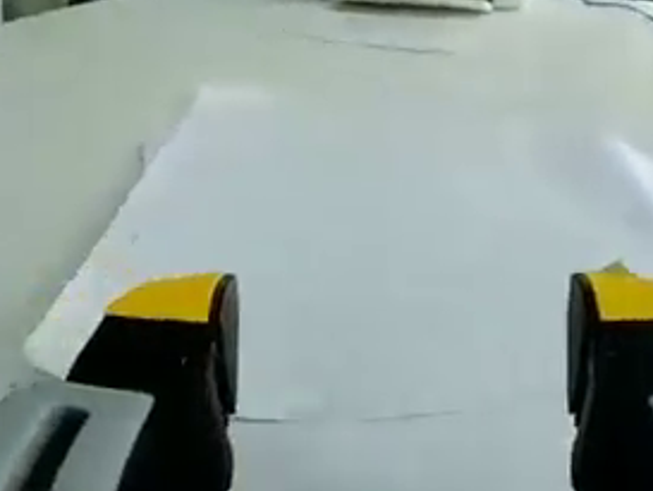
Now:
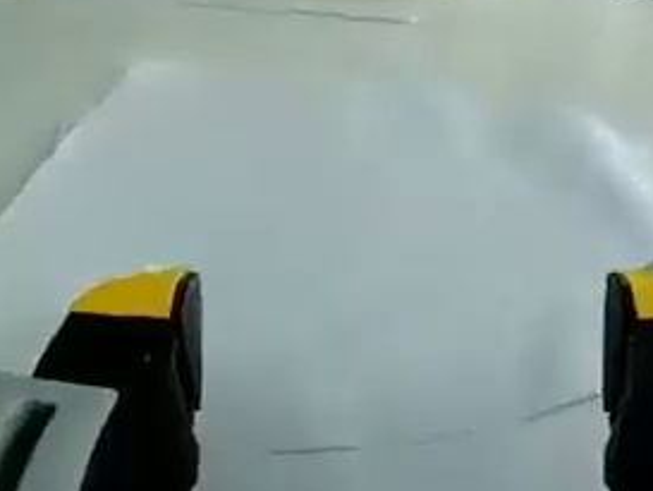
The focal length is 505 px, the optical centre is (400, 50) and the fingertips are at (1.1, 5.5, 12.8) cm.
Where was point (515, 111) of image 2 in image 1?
[549, 135]
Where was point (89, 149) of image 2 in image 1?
[176, 173]
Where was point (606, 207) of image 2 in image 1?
[630, 226]
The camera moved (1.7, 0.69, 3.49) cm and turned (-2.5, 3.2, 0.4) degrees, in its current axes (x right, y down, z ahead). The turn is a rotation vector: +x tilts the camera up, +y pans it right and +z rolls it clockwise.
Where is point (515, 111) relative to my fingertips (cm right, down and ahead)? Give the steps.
Same point in image 1: (549, 135)
Lens distortion: small
Corrected for the turn = (549, 135) rotated by (2.5, -3.2, -0.4) degrees = (518, 110)
Parallax in x = 518 − 515 = 3 px, too small to triangulate
Estimated depth ≈ 30.0 cm
Right of the camera ≈ 7.0 cm
Down from the camera ≈ 3.7 cm
From the fingertips = (right, down, depth) − fingertips = (7.0, 3.7, 30.0) − (1.1, 5.5, 12.8) = (5.9, -1.8, 17.2) cm
Would closing now pinch that exact spot? no
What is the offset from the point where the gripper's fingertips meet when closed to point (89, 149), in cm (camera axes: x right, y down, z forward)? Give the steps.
Same point in image 1: (176, 173)
Lens distortion: too large to triangulate
Estimated depth ≈ 22.5 cm
Right of the camera ≈ -16.3 cm
Down from the camera ≈ 5.2 cm
From the fingertips = (right, down, depth) − fingertips = (-16.3, 5.2, 22.5) − (1.1, 5.5, 12.8) = (-17.4, -0.3, 9.7) cm
Would closing now pinch that exact spot? no
